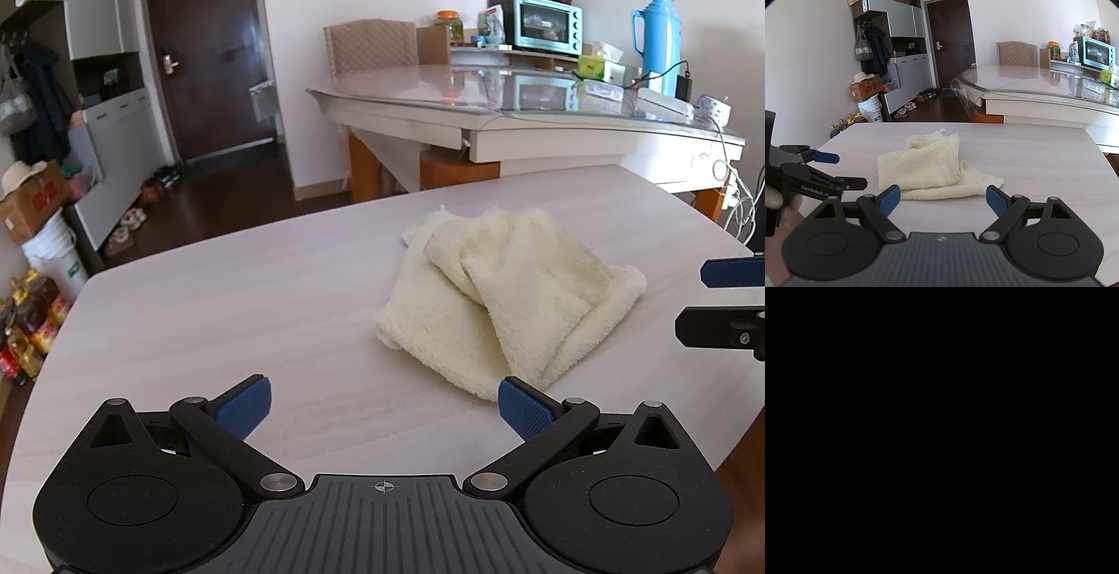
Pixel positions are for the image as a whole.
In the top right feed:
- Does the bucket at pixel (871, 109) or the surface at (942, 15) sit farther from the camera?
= surface at (942, 15)
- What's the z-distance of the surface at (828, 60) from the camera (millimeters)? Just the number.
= 1430
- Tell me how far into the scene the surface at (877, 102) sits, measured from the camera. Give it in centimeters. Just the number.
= 204.0
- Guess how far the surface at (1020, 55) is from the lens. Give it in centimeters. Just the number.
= 126.9
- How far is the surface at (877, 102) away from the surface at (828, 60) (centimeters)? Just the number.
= 91.2
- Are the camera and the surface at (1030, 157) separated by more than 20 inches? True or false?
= False
